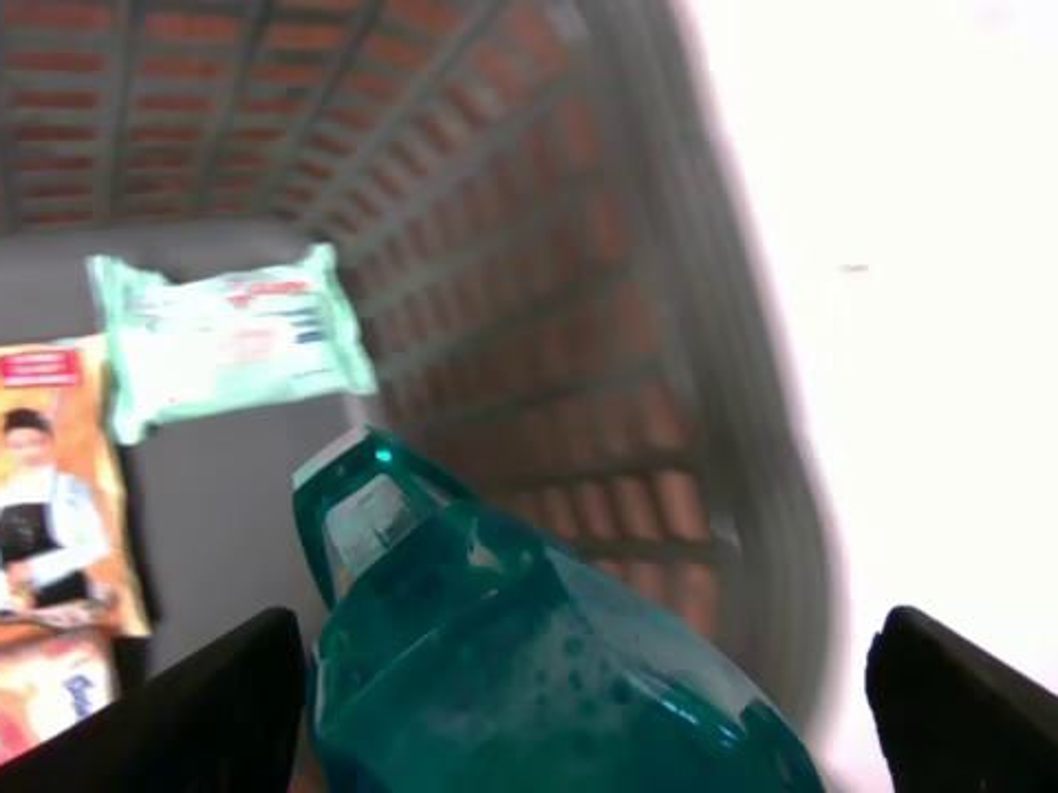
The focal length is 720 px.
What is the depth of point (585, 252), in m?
0.27
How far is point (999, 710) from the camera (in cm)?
6.6
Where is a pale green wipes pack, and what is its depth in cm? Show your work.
Location: (239, 340)
Opposite edges: (112, 350), (354, 313)
Size in pixels = √((354 - 112)² + (350 - 313)²) = 245 px
Real size ≈ 11.2 cm
Depth = focal length × real size / size in pixels = 720 × 11.2 / 245 = 32.9 cm
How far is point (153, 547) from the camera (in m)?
0.33
